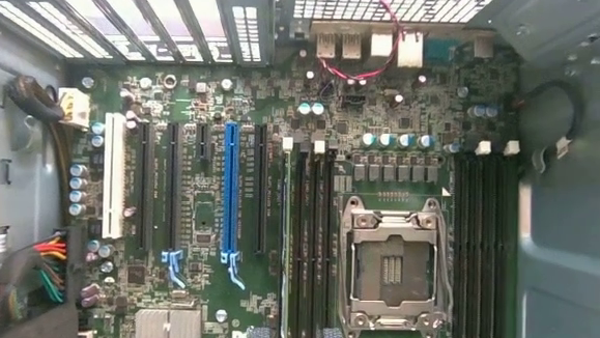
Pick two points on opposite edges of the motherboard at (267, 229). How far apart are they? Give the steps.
True span: about 30.4 cm
Edges: (89, 235), (511, 221)
Span in pixels = sqrt((511 - 89)^2 + (235 - 221)^2) = 422 px
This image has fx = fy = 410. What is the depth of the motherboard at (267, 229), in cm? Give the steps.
Depth = focal length * true span / span in pixels = 410 * 30.4 / 422 = 29.5 cm
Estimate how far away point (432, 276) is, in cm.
29.1
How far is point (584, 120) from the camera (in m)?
0.236
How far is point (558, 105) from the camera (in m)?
0.256
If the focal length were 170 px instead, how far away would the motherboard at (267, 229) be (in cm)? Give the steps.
Depth = focal length * true span / span in pixels = 170 * 30.4 / 422 = 12.2 cm
